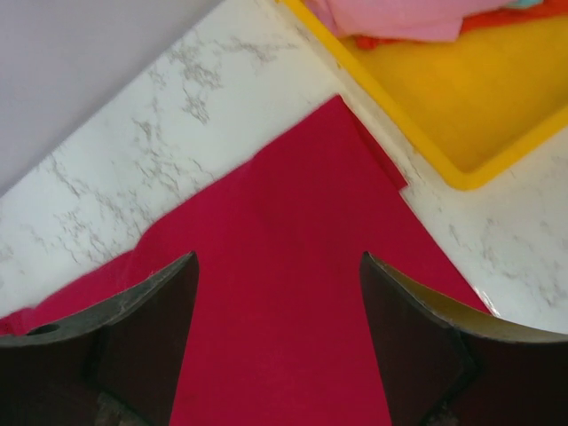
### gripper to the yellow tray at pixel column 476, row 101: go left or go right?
Right

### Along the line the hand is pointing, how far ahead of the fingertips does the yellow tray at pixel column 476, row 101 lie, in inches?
8.0 inches

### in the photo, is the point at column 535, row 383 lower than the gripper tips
Yes

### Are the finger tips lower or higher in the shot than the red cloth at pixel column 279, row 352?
Higher

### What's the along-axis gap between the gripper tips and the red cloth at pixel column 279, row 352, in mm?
40 millimetres

